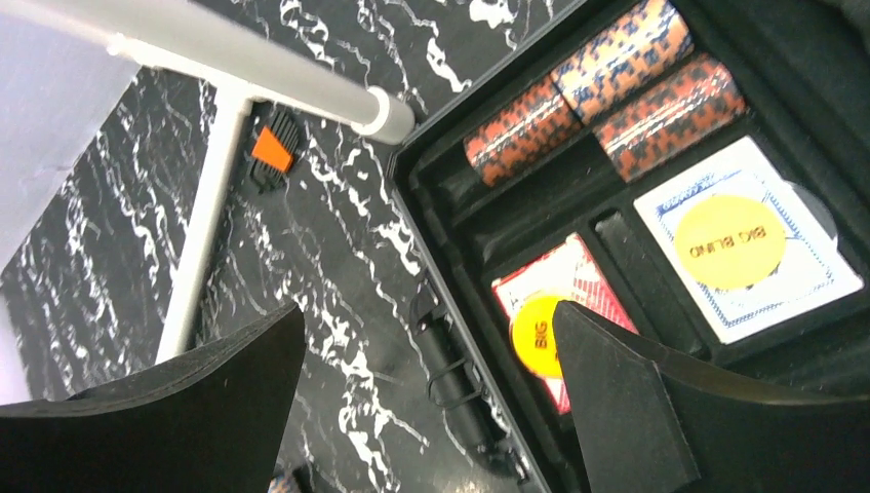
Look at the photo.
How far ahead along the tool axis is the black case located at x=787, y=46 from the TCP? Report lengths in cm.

11.1 cm ahead.

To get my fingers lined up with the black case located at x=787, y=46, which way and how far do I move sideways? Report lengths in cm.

Approximately 15.9 cm right.

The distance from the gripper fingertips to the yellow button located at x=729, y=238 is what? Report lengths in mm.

About 170 mm from the yellow button located at x=729, y=238.

